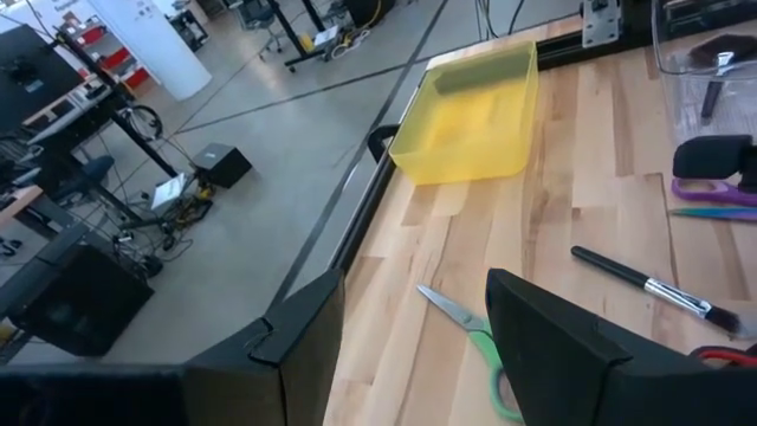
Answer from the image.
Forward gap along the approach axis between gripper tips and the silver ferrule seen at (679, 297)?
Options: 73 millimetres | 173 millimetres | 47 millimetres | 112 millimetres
173 millimetres
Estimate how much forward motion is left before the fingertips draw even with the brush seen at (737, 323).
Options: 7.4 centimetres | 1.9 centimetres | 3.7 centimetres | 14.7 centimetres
14.7 centimetres
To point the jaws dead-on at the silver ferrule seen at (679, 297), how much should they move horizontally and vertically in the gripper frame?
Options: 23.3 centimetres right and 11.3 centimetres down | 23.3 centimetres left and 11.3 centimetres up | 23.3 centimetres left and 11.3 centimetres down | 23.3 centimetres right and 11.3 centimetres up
23.3 centimetres right and 11.3 centimetres down
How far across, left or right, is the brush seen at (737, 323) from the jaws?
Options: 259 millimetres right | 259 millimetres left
259 millimetres right
